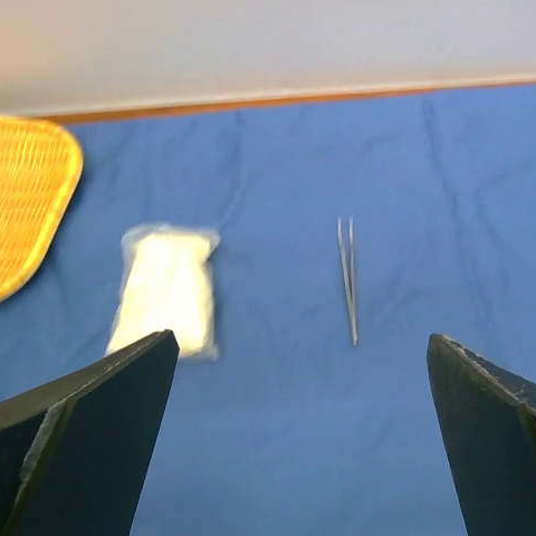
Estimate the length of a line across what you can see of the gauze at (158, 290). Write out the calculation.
Physical size ≈ 7.7 cm
Edge pixels: (120, 288), (212, 294)
Apparent size = sqrt((212 - 120)^2 + (294 - 288)^2) = 92 px
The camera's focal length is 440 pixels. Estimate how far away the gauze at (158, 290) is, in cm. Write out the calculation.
Distance from the camera = focal length * physical size / apparent size = 440 * 7.7 / 92 = 36.8 cm
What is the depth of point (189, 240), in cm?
38.0
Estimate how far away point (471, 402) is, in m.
0.106
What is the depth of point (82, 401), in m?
0.090
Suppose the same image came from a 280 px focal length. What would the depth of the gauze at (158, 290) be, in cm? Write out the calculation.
Distance from the camera = focal length * physical size / apparent size = 280 * 7.7 / 92 = 23.4 cm
